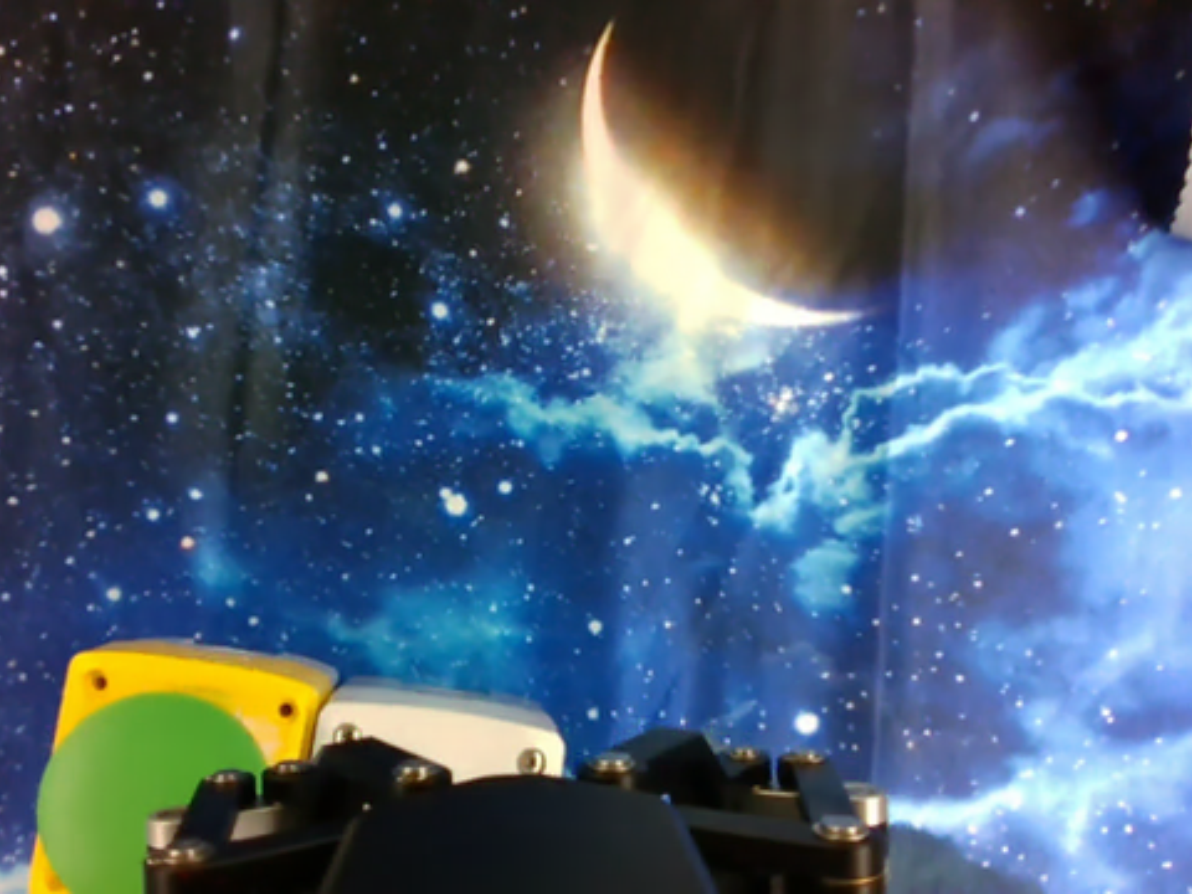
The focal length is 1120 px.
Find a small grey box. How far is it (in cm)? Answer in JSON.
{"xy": [450, 728], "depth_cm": 31.8}
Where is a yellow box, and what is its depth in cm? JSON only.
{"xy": [177, 743], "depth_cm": 29.9}
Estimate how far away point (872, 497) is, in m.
0.40
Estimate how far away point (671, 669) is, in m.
0.39
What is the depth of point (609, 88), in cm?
40.9
